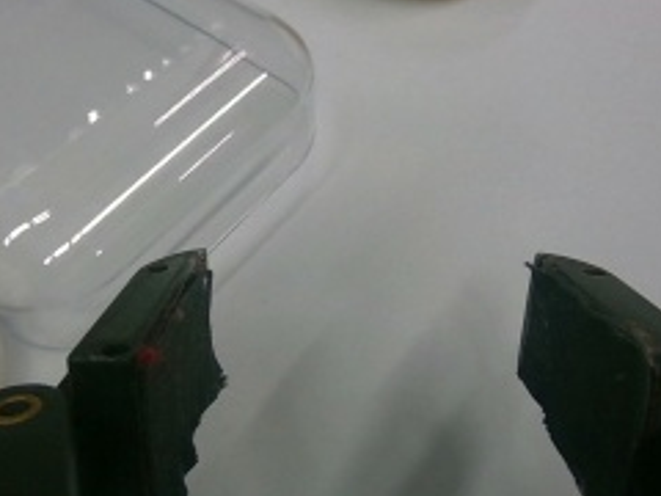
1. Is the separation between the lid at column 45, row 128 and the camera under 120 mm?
Nope
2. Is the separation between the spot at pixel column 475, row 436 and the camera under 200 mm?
Yep
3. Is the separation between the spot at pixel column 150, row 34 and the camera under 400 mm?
Yep
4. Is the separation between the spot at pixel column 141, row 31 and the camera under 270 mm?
Yep
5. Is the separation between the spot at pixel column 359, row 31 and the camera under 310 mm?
Yep
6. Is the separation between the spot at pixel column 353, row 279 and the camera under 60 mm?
Nope
